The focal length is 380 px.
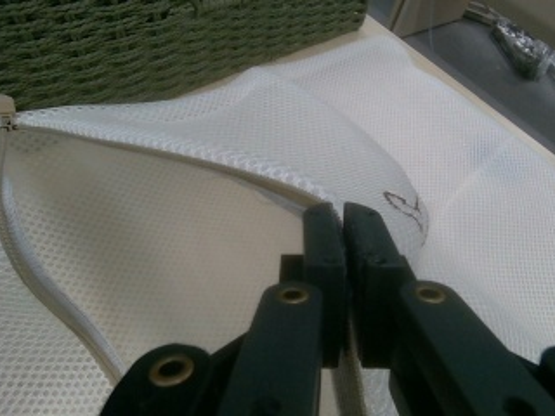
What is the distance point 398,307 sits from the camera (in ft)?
0.218

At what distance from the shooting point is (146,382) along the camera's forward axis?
0.176ft

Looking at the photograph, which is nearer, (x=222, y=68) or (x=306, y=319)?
(x=306, y=319)

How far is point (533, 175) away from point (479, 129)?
6.8 centimetres

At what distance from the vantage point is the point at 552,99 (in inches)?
68.90

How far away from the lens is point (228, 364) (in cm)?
6.2

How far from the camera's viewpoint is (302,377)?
5.1 centimetres

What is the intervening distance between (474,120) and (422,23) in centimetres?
177.1

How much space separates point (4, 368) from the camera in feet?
0.620

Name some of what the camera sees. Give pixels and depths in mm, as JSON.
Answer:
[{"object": "basket", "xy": [110, 44], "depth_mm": 264}]

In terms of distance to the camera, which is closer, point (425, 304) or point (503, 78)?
point (425, 304)

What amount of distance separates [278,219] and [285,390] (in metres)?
0.223

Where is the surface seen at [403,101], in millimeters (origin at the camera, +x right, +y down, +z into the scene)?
(128, -108, 374)

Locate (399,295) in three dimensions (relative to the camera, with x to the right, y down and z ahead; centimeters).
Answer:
(2.2, 1.6, 6.7)

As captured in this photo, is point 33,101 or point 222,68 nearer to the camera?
point 33,101

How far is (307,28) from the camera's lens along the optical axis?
377mm

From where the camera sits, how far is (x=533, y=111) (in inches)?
65.68

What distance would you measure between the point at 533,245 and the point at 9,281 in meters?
0.360
